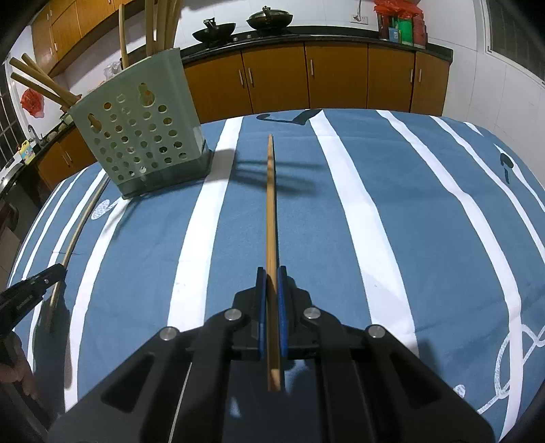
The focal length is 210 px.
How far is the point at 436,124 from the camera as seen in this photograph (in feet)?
0.865

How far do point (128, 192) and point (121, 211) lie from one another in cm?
2.8

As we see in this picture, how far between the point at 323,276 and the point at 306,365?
5.7 cm

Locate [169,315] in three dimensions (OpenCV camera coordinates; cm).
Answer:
(-7.0, 6.4, 12.2)

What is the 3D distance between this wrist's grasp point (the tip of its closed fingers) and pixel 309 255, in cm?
3.0

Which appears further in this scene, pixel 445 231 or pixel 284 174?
pixel 284 174

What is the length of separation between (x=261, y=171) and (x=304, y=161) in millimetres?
47

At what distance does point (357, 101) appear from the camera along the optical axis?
1155 millimetres

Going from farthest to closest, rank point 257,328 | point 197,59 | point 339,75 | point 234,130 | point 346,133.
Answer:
point 339,75 > point 197,59 > point 234,130 > point 346,133 > point 257,328

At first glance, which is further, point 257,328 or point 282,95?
point 282,95

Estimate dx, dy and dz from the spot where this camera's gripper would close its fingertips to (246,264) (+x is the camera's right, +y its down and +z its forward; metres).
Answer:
(-0.018, -0.007, 0.012)

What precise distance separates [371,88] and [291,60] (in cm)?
56.4

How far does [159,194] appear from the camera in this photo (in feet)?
0.692

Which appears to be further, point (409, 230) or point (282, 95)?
point (282, 95)

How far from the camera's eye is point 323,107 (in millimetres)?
1211

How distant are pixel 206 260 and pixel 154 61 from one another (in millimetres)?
170

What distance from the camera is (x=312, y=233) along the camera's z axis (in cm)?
15.1

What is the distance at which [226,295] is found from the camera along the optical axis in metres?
0.128

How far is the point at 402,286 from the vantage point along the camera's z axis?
0.113 m

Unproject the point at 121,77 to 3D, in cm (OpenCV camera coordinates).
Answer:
(-13.0, -12.5, 11.2)

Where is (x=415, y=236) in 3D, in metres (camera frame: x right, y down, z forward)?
(0.112, 0.011, 0.135)

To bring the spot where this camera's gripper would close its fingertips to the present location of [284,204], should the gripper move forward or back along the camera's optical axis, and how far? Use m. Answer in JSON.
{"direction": "forward", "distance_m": 0.044}

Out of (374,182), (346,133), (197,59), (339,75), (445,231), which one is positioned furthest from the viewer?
(339,75)

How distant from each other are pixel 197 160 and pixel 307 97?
1.242 meters

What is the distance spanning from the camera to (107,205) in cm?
22.0

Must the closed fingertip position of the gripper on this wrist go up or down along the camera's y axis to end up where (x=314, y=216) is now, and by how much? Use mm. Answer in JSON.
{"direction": "up", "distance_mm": 41}

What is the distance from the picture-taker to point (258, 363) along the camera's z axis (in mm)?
98
